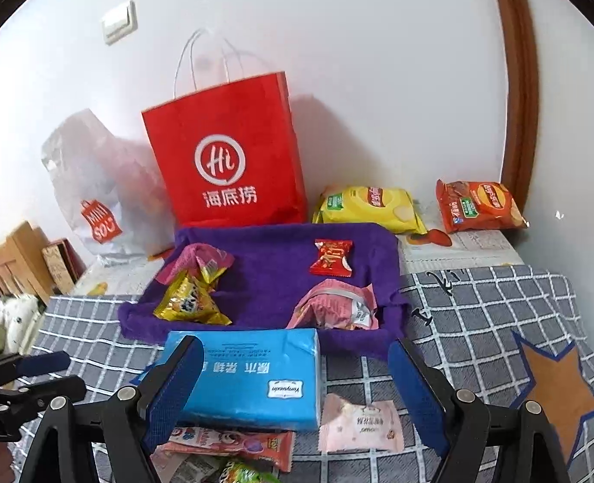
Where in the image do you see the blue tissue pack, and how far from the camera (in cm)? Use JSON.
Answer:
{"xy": [248, 385], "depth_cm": 18.5}

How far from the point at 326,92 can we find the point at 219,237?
323 millimetres

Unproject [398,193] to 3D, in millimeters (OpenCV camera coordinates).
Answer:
(185, -90, 458)

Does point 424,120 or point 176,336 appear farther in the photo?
point 424,120

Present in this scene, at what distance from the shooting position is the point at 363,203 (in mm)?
438

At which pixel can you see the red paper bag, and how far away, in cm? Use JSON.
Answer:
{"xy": [226, 156], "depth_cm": 38.1}

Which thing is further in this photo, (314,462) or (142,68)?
(142,68)

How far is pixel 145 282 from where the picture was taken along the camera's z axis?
1.346ft

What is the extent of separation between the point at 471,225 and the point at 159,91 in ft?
2.12

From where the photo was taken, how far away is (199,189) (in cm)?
42.0

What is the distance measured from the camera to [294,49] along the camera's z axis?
383 millimetres

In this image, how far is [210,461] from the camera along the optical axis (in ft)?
0.55

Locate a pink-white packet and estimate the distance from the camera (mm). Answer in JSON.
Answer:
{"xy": [360, 424], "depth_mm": 173}

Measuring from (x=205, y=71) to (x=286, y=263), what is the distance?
1.277 ft

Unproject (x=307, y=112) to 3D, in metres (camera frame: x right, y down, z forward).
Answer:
(0.019, -0.239, 0.449)

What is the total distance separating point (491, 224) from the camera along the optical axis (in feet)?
1.32

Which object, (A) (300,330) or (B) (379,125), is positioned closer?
(A) (300,330)

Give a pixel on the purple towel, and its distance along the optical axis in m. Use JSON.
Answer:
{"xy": [274, 277], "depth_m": 0.372}

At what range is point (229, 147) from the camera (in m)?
0.37

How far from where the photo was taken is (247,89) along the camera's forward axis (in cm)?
31.6

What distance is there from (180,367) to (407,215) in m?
0.42
